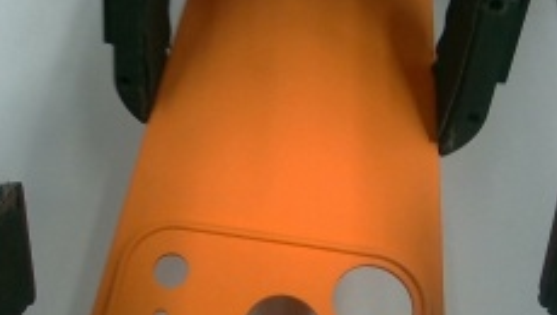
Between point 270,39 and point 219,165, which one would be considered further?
point 270,39

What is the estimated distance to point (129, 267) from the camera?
0.112 m

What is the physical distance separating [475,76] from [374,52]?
33 millimetres

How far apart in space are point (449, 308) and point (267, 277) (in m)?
0.097

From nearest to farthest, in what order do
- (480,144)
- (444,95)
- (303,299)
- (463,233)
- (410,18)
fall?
(303,299), (444,95), (410,18), (463,233), (480,144)

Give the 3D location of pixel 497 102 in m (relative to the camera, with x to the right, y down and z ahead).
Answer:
(0.091, -0.023, 0.228)

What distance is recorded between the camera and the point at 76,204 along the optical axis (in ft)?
0.615

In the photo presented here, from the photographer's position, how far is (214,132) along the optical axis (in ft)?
0.440

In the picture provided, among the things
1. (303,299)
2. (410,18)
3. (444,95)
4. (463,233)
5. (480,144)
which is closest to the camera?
(303,299)

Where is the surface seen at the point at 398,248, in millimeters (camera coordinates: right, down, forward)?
(27, 21, 121)

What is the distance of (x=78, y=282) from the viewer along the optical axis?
0.571 feet

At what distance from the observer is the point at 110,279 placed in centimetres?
11.0

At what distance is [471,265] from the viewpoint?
191 mm

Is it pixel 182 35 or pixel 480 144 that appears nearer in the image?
pixel 182 35

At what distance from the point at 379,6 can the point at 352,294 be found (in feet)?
0.311

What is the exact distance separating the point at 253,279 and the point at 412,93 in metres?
0.069

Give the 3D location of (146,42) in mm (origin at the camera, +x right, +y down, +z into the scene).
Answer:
(-33, -29, 130)

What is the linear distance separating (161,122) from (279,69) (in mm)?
36

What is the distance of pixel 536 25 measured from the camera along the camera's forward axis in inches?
9.86

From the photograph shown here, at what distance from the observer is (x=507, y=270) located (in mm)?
192

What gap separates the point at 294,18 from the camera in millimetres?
157

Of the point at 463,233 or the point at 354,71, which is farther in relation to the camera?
the point at 463,233

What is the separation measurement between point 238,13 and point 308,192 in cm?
6.2
